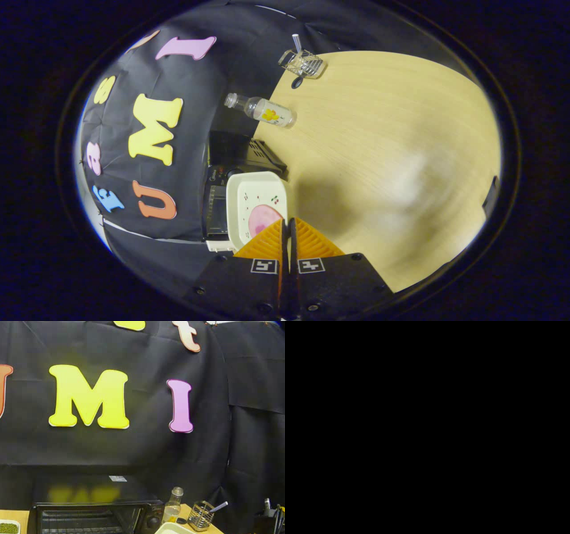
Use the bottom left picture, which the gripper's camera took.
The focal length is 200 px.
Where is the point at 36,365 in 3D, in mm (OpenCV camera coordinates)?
(-363, -292, 661)

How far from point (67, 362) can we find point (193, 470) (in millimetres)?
811

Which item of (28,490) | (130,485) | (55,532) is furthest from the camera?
(28,490)

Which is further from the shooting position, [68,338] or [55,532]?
[68,338]

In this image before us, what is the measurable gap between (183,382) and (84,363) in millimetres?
484

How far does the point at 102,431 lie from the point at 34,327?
1.880 ft

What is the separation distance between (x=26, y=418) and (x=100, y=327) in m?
0.586

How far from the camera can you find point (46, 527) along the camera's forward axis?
1.370 feet

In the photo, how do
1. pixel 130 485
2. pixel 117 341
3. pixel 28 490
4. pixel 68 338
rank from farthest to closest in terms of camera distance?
pixel 117 341, pixel 68 338, pixel 28 490, pixel 130 485

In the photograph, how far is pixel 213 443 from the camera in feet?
3.557

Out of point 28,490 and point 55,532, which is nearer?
point 55,532

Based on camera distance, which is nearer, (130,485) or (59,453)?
(130,485)

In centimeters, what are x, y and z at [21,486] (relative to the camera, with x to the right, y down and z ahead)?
(-43.4, 24.4, 59.8)

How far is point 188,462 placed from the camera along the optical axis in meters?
1.002

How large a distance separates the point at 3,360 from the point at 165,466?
85.3cm

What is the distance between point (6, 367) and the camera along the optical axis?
1.947ft

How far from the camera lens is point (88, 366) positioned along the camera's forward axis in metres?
0.777

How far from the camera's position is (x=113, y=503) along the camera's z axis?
1.302 feet

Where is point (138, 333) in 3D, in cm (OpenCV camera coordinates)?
(4.7, -53.5, 92.2)

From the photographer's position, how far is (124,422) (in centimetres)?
85.2

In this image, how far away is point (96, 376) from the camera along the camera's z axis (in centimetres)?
79.5

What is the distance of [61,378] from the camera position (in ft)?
2.337

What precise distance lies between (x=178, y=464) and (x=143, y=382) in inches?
17.90
